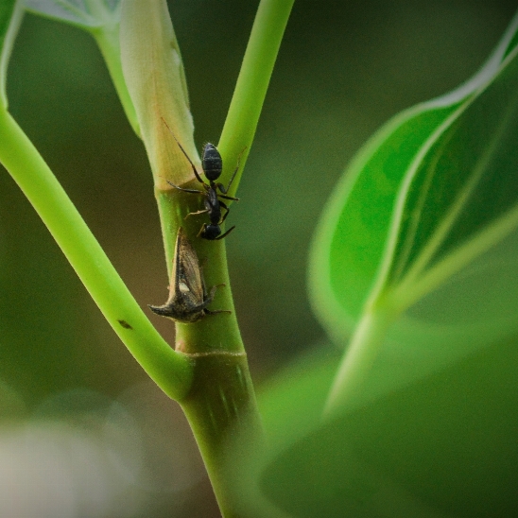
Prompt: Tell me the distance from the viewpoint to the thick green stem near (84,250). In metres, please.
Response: The depth is 0.052 metres.

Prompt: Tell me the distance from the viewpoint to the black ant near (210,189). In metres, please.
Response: The depth is 0.056 metres.

